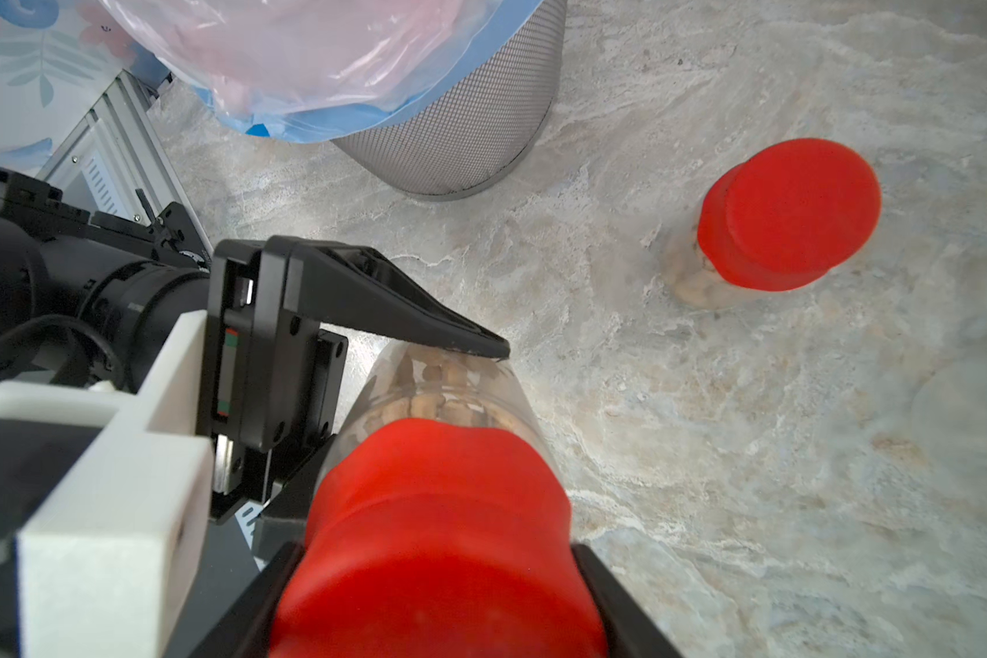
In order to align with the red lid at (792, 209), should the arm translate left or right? For alignment with the red lid at (792, 209), the direction of travel is right.
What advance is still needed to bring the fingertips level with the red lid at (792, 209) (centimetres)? Along the gripper's pointing direction, the red lid at (792, 209) lies ahead of the fingertips by 14.5 centimetres.
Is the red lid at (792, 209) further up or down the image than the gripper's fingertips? In the image, the red lid at (792, 209) appears further up.
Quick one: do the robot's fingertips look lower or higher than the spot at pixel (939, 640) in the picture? In the picture, the robot's fingertips appear higher than the spot at pixel (939, 640).
